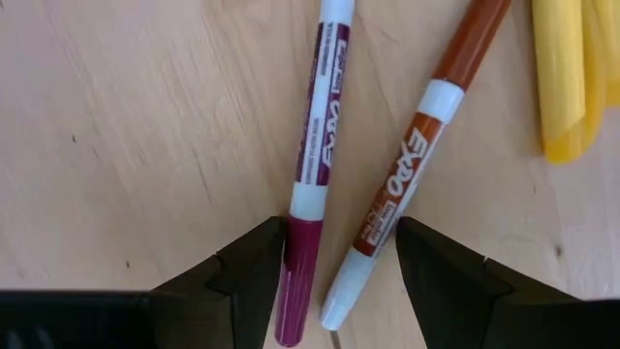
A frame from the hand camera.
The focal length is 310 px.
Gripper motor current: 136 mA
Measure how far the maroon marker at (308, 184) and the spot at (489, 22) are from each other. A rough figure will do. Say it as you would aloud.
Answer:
seven centimetres
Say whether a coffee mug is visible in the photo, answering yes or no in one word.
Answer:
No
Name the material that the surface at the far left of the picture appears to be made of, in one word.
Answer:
Wood
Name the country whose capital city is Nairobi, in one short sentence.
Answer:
Nairobi is the capital of Kenya.
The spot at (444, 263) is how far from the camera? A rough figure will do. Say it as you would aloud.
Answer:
seven centimetres
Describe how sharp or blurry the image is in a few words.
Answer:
Slightly blurry and soft
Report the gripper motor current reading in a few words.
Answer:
136 mA
